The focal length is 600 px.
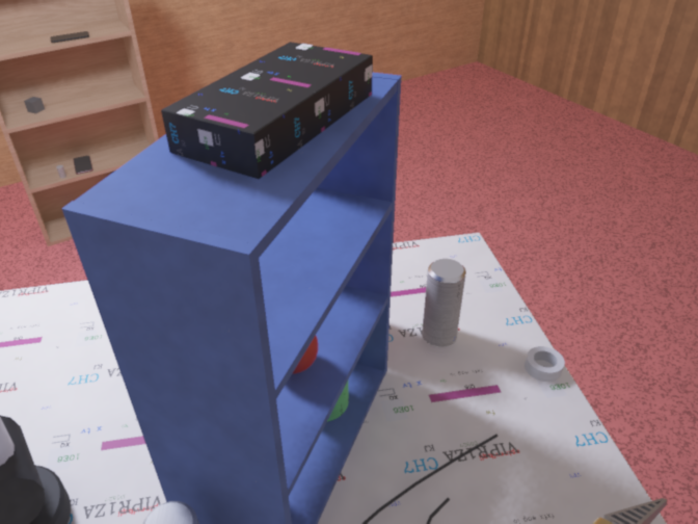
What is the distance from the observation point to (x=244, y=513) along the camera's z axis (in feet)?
1.943

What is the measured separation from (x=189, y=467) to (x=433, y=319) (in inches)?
16.77

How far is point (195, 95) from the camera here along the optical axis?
47.9 cm

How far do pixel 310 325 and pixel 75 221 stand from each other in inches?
8.36

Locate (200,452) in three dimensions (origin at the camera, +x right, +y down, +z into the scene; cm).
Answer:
(-13.9, 17.9, 55.3)

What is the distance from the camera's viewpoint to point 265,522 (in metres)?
0.586

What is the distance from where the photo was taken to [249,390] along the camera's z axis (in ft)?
1.510

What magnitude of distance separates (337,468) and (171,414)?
0.276 m

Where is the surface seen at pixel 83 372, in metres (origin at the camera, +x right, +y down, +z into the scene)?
(-0.397, 0.166, 0.869)

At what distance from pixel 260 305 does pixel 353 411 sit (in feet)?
1.441

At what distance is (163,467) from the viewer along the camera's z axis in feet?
1.980

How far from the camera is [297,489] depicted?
2.335 feet

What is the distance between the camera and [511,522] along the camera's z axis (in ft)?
2.280

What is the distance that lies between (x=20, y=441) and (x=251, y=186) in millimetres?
436

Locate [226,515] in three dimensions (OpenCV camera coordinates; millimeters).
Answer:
(-126, 262, 611)

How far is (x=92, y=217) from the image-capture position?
0.409 meters

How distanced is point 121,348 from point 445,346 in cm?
53.3

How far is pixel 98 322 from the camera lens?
95.4 centimetres
